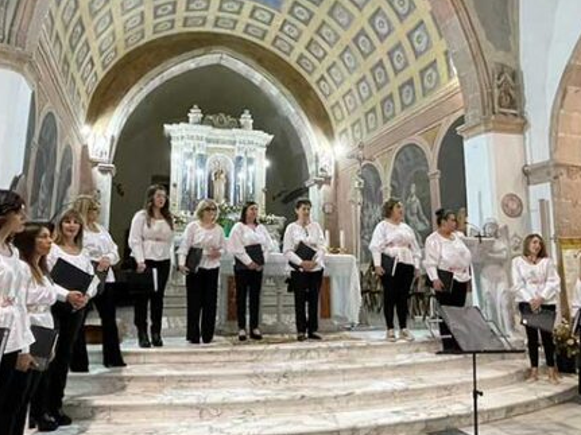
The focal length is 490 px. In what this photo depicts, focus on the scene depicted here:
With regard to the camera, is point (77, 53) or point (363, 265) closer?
point (77, 53)

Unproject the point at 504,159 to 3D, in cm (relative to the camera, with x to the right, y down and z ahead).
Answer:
(325, -87, 738)

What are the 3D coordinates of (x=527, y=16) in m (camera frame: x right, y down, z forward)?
(3.76, -3.17, 7.80)

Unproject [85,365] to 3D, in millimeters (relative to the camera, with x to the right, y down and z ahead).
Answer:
(-1738, 1266, 4203)

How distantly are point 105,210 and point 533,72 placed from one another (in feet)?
32.1

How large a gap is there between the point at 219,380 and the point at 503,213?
500 cm

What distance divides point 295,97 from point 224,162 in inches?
108

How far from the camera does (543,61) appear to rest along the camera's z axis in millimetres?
7440

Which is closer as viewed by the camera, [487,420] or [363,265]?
[487,420]

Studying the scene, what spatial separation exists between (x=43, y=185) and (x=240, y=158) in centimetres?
720

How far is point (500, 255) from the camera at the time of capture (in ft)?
21.5

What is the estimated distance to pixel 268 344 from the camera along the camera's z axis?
5.21 meters

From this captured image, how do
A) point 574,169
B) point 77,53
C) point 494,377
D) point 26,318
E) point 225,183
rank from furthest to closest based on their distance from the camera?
point 225,183 → point 77,53 → point 574,169 → point 494,377 → point 26,318

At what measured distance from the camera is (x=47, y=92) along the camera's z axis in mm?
7952

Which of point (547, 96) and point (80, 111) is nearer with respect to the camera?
point (547, 96)

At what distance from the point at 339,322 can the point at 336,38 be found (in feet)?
23.9

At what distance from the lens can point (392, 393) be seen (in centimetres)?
406

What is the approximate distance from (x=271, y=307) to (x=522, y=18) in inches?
243

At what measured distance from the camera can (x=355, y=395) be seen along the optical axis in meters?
3.95

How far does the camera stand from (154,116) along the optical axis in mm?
15938

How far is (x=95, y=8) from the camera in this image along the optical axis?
9.63 m

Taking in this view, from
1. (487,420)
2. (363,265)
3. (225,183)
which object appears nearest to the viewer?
(487,420)

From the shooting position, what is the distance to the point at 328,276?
7465mm
